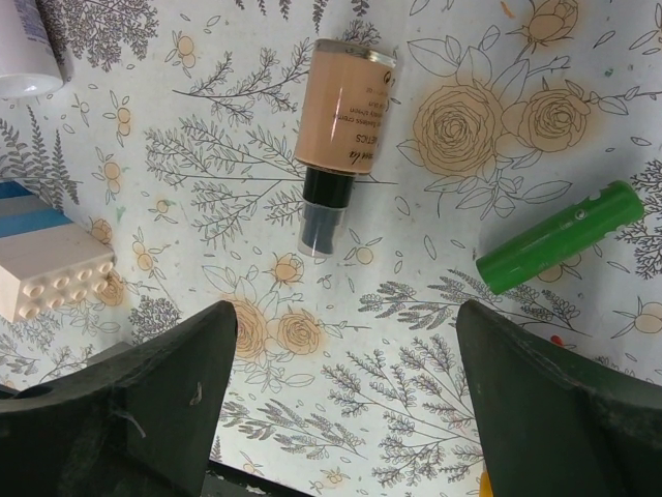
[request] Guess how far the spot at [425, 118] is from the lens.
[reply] 20.8 centimetres.
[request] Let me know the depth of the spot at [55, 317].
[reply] 34.5 centimetres.
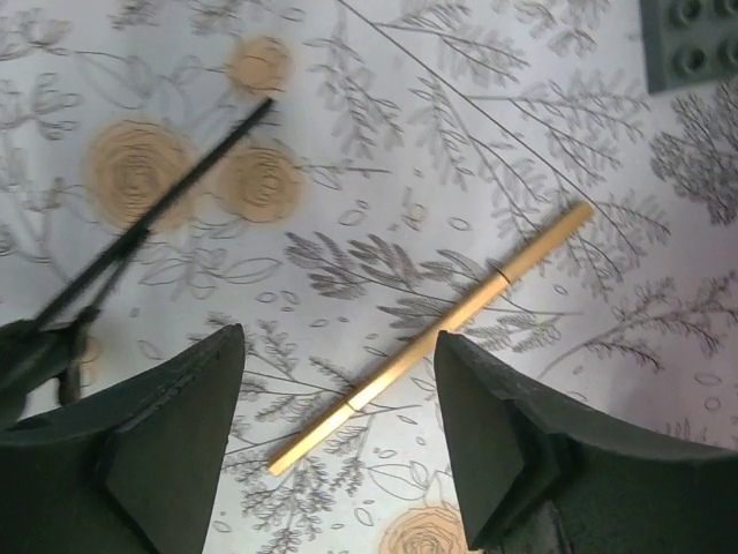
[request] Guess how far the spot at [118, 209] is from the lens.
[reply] 16.8 centimetres.
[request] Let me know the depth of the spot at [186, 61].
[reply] 16.3 centimetres.
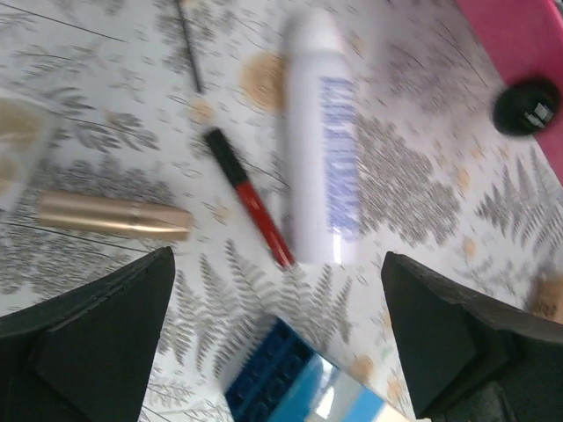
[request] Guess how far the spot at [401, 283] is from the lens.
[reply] 12.9 centimetres.
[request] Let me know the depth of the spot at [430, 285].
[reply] 10.5 centimetres.
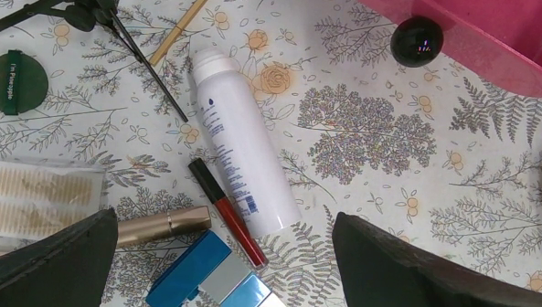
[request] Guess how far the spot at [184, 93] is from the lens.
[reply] 33.9 centimetres.
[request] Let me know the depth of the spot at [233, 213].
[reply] 31.8 centimetres.
